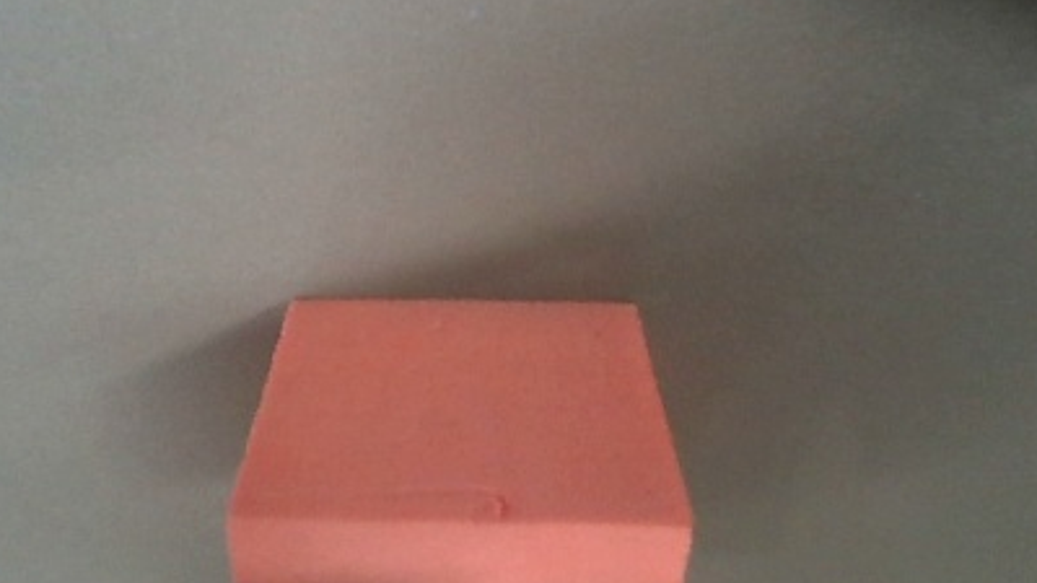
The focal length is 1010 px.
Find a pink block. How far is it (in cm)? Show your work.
Location: (465, 519)
Opposite edges: (231, 546), (685, 554)
Size in pixels = √((685 - 231)² + (554 - 546)²) = 454 px
Actual size ≈ 6.1 cm
Distance from the camera = focal length × actual size / size in pixels = 1010 × 6.1 / 454 = 13.6 cm
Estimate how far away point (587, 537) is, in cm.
13.4
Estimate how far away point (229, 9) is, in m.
0.156
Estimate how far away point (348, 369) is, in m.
0.163
